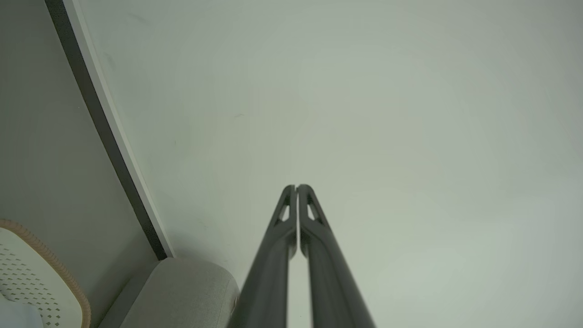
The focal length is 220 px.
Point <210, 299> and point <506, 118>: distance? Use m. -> ~0.893 m.
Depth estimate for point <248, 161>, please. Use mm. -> ~608 mm.
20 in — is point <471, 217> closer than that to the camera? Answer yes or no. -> No.
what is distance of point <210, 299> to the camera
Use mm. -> ~587 mm.
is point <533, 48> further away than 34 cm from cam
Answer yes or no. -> Yes.
